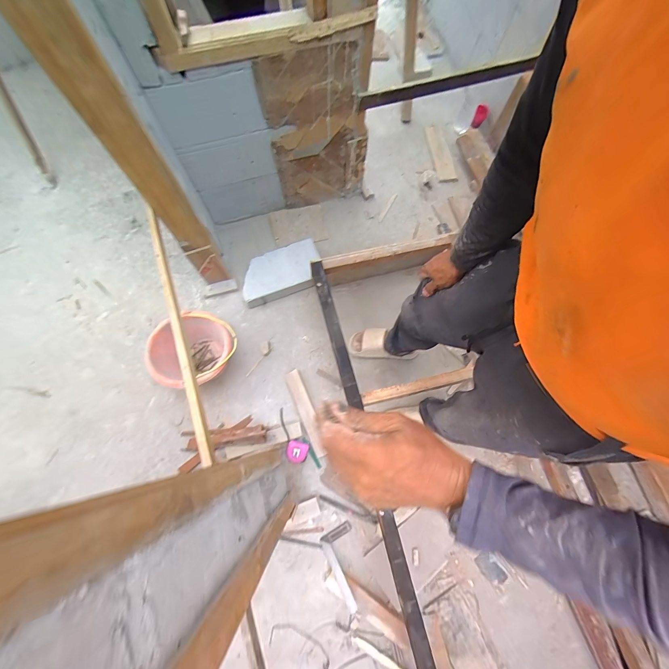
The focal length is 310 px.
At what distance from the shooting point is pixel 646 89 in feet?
0.54

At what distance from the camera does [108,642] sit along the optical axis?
0.659 feet

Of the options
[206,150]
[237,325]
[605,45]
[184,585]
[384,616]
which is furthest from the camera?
[237,325]

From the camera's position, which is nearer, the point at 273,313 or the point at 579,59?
the point at 579,59

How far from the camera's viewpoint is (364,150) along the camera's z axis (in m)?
1.28

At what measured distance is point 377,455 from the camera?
25.9 cm

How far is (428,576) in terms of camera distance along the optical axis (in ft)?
3.44

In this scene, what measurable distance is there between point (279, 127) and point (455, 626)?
182.9 cm

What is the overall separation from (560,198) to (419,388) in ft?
2.83

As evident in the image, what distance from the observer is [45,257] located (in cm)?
145.0

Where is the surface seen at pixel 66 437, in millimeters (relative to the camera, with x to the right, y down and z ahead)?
(-1069, 411, 1224)

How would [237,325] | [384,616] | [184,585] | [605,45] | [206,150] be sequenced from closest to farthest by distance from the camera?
[605,45] < [184,585] < [384,616] < [206,150] < [237,325]

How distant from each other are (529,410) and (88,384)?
157.5 cm

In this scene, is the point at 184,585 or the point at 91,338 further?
the point at 91,338

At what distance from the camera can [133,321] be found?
4.483 ft

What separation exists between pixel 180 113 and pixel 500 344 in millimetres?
1150

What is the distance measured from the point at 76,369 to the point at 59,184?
44.14 inches

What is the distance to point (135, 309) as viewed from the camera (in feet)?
4.59

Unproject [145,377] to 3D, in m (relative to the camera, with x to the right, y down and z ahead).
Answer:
(-0.785, 0.177, 1.276)

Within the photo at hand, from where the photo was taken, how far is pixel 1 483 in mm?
1114

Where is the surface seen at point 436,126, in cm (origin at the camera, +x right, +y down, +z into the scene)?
(52.9, -107.8, 159.3)

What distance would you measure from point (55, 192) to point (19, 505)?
60.05 inches
